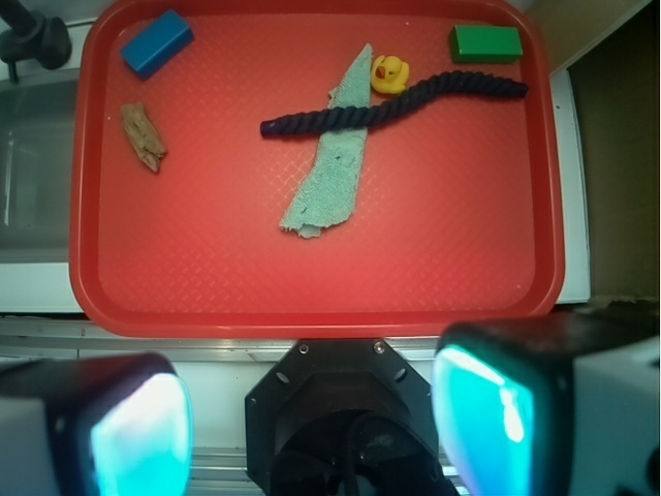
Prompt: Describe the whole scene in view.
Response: A red tray holds a blue block, a green block, a small yellow rubber duck, a brown piece that looks like wood, a pale green scrap of material and a dark twisted rope lying across it. Part of a grey sink and a dark tap show at the left. Two blurry dark gripper parts with glowing cyan surfaces are at the bottom corners.

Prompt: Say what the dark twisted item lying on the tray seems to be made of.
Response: Braided or twisted rope

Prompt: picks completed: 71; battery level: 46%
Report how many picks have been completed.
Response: 71 picks have been completed.

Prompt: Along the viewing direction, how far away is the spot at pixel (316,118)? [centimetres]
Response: Approximately 28.5 cm.

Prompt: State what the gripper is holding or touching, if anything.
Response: The gripper doesn't appear to be holding or touching anything.

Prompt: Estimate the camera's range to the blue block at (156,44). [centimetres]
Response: Approximately 28.8 cm.

